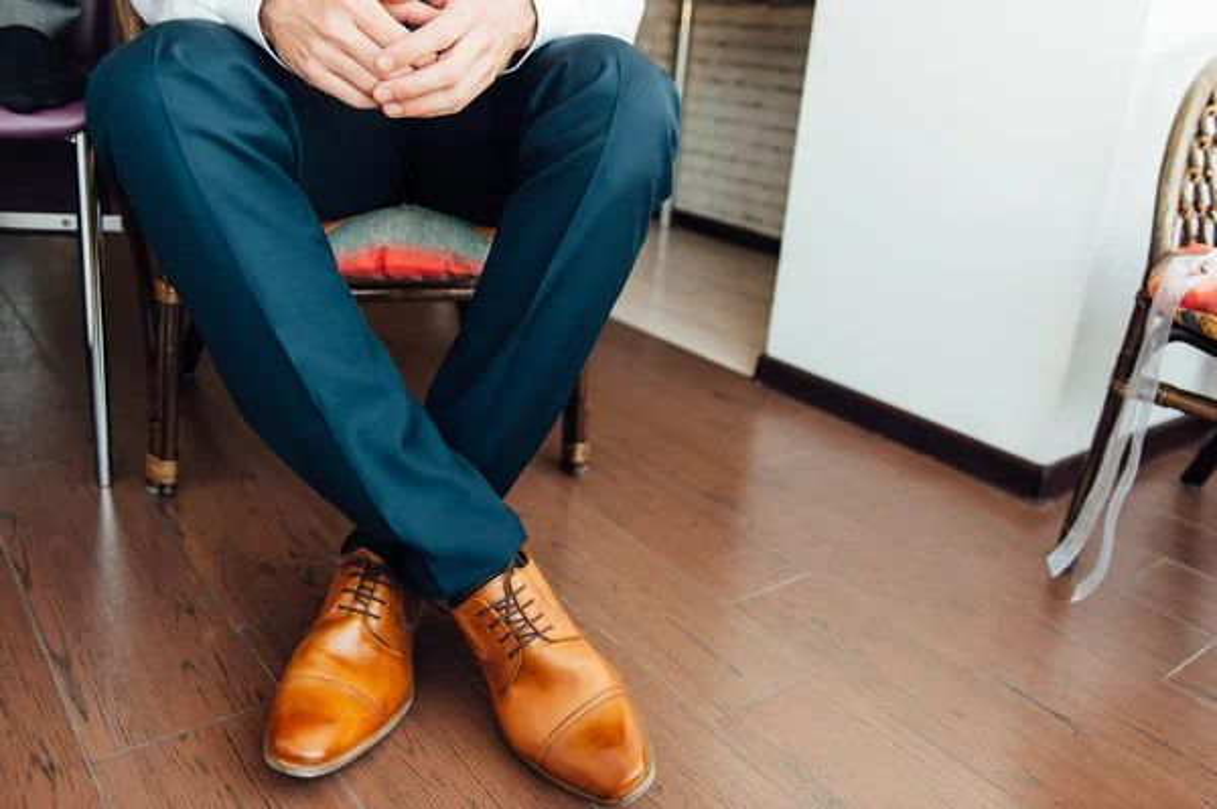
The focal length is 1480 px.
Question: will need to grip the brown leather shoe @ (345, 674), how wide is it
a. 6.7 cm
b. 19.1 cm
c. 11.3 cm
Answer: c. 11.3 cm

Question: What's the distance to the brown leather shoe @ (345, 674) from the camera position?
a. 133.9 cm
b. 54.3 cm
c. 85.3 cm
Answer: a. 133.9 cm

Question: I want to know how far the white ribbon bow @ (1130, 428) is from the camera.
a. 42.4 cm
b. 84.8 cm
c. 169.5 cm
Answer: c. 169.5 cm

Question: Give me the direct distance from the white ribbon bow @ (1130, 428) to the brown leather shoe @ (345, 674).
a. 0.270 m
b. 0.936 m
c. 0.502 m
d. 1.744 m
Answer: b. 0.936 m

